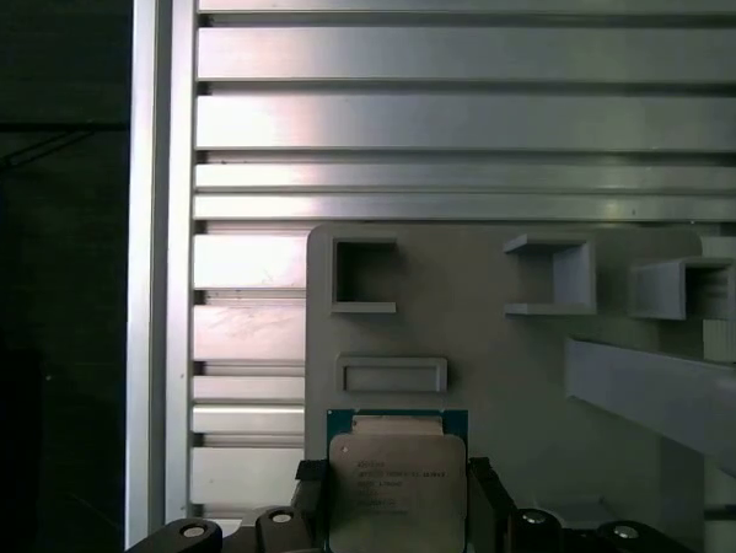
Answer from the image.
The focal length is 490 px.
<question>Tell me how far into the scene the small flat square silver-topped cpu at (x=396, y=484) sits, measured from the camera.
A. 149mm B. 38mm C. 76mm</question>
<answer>A. 149mm</answer>
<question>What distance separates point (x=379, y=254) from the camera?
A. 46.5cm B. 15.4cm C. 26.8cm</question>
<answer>C. 26.8cm</answer>
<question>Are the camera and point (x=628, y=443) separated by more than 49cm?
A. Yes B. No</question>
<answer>B. No</answer>
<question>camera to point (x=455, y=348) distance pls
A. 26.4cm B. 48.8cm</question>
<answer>A. 26.4cm</answer>
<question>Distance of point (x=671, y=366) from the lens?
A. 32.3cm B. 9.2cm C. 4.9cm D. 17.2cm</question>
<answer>D. 17.2cm</answer>
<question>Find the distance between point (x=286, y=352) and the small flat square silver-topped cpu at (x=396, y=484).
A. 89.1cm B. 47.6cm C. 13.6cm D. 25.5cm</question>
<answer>C. 13.6cm</answer>
